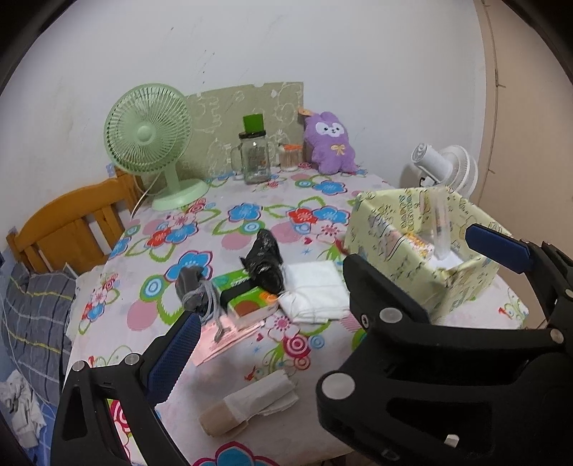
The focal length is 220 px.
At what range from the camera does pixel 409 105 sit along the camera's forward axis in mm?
640

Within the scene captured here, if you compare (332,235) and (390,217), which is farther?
(332,235)

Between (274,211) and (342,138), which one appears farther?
(342,138)

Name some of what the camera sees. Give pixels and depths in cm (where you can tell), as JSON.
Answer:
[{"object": "green tissue pack", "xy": [246, 299], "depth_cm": 23.2}, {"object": "green desk fan", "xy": [148, 143], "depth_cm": 35.3}, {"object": "small orange-lidded jar", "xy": [289, 157], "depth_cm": 60.8}, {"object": "crumpled black bag", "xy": [264, 261], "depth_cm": 24.2}, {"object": "string", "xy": [193, 290]}, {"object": "folded white cloth", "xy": [314, 290], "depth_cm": 23.8}]

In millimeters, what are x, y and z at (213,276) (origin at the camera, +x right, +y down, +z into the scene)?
(-109, 37, 305)

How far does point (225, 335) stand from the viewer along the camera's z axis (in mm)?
219

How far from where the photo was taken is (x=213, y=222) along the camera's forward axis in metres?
0.426

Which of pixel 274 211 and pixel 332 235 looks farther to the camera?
pixel 274 211

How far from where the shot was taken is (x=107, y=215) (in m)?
0.571

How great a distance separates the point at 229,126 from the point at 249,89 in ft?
0.435

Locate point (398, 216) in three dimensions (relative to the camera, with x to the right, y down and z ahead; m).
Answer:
(0.160, -0.049, 0.291)

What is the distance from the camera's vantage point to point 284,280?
0.264 metres

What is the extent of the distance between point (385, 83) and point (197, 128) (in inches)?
26.62

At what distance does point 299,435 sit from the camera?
0.466ft

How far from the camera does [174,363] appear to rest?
0.077 metres

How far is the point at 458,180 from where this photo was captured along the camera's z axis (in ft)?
1.934

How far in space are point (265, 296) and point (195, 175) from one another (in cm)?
56.5

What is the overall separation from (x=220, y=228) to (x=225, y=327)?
228 mm
